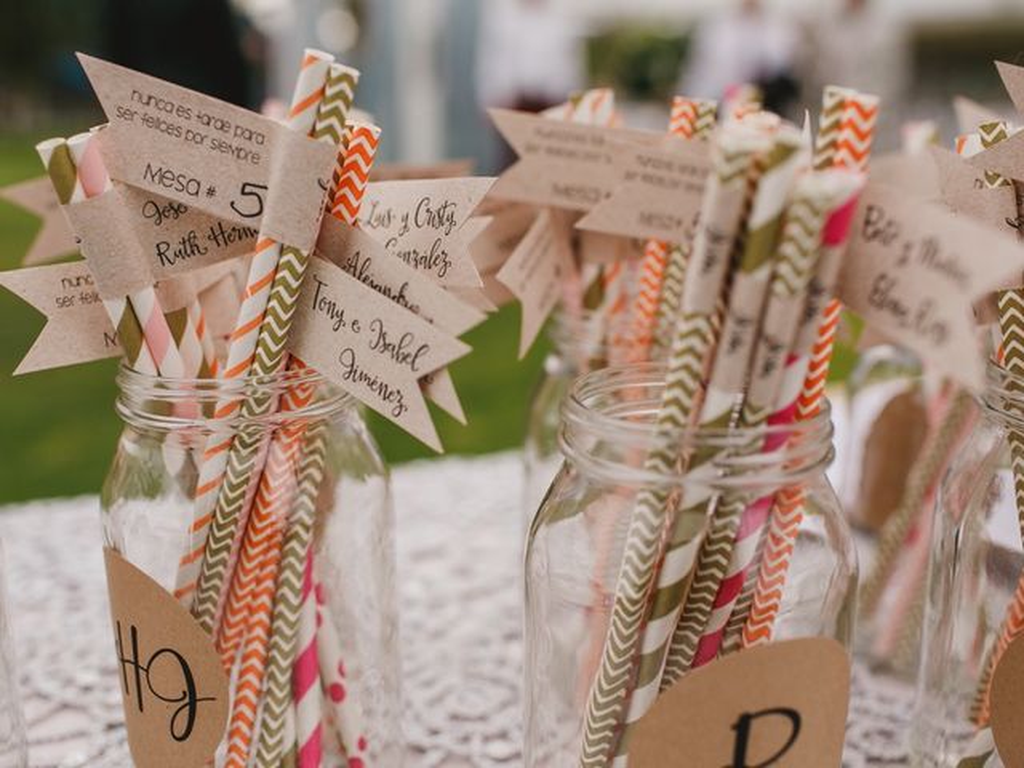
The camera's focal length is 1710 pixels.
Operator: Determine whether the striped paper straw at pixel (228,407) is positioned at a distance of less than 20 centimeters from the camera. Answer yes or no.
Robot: no
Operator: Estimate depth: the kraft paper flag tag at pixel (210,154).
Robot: about 46 centimeters
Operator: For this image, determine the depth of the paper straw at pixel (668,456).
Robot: about 43 centimeters
